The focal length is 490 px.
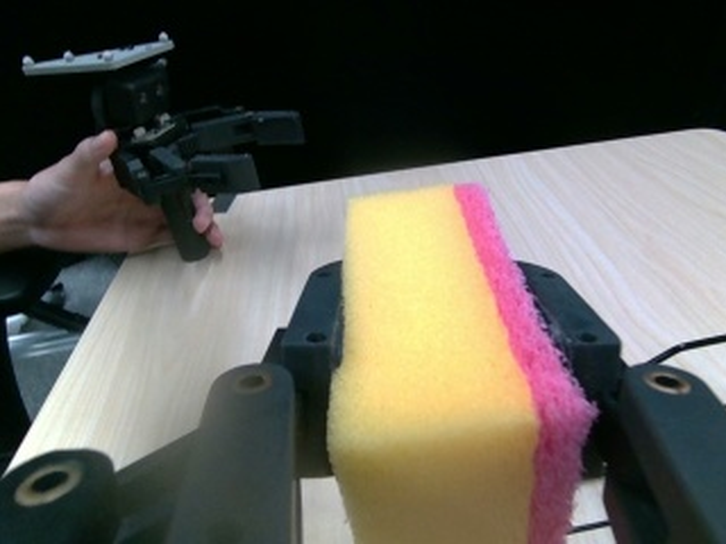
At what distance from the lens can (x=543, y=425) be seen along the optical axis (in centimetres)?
5.2

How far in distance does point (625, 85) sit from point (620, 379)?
3.880 feet

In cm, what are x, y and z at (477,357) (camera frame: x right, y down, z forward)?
(1.4, 1.0, 5.9)

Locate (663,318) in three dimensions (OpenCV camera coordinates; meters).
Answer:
(0.183, 0.028, 0.289)

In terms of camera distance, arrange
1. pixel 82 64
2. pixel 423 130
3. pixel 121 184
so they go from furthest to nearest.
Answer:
pixel 423 130 → pixel 121 184 → pixel 82 64

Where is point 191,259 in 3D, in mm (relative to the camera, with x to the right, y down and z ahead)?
(-139, -10, 411)

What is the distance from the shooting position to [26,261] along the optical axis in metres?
0.43

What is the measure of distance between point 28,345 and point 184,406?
1364 millimetres

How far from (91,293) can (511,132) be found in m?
1.31

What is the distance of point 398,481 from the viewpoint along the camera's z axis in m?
0.06

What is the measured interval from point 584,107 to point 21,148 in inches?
49.05

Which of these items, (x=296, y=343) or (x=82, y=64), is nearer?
(x=296, y=343)

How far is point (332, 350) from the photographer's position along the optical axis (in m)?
0.07

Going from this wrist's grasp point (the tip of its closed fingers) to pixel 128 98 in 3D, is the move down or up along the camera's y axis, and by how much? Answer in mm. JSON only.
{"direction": "up", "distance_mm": 120}

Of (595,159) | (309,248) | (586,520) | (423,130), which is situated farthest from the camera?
(423,130)

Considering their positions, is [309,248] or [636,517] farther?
[309,248]

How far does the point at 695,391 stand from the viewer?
62 mm

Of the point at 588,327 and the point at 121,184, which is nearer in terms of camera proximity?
the point at 588,327

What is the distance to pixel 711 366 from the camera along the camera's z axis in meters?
0.26

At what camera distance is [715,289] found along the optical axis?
0.30m

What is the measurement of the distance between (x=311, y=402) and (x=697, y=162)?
0.50 m

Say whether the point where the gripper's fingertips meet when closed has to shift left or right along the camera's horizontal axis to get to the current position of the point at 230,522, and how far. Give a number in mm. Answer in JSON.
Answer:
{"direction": "left", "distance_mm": 27}

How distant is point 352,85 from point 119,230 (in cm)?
73.1

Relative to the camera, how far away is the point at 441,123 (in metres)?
1.08

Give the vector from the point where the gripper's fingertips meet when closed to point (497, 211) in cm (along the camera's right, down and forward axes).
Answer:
(10.1, -5.8, 30.5)

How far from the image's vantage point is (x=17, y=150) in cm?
112.3

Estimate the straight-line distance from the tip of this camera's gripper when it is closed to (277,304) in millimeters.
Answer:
252
